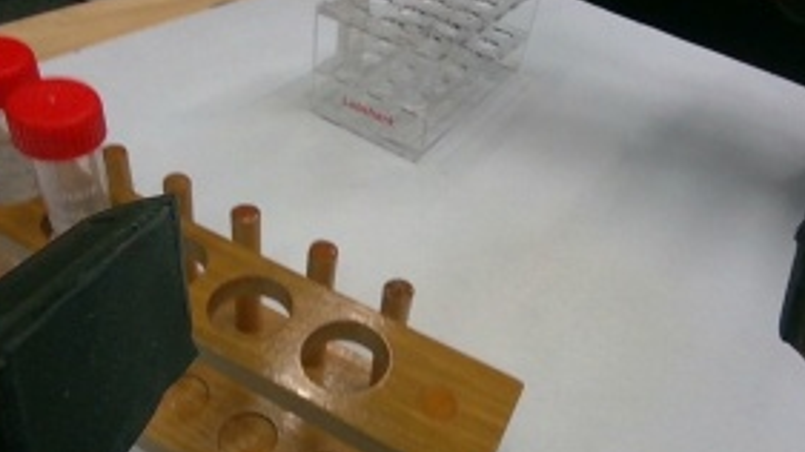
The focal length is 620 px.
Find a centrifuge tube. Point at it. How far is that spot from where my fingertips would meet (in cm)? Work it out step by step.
Where the fingertips would meet: at (479, 240), depth ≈ 11.4 cm
Centrifuge tube: at (52, 107), depth ≈ 14.7 cm
Forward = object depth − fingertip depth = 14.7 − 11.4 = 3.3 cm
Right of the fingertips ≈ -9.9 cm
Down from the fingertips ≈ -2.9 cm
Total distance = √(forward² + right² + down²) = √(3.3² + (-9.9)² + (-2.9)²) = 10.8 cm
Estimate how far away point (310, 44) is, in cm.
46.4
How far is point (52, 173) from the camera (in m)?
0.15
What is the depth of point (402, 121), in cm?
36.6
